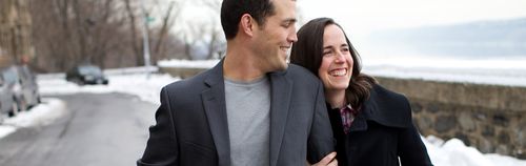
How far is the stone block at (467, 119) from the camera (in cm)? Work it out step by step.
Endpoints: (462, 111), (471, 129)
Actual span ≈ 22.9 cm
Apparent span = √((471 - 462)² + (129 - 111)²) = 20 px
Focal length ≈ 600 px
Depth = focal length · actual span / apparent span = 600 · 22.9 / 20 = 687.0 cm
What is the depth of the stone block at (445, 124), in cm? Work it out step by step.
Endpoints: (435, 123), (456, 123)
Actual span ≈ 26.5 cm
Apparent span = 456 - 435 = 21 px
Depth = focal length · actual span / apparent span = 600 · 26.5 / 21 = 757.1 cm
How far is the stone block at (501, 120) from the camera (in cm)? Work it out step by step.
Endpoints: (492, 119), (509, 119)
Actual span ≈ 17.3 cm
Apparent span = 509 - 492 = 17 px
Depth = focal length · actual span / apparent span = 600 · 17.3 / 17 = 610.6 cm
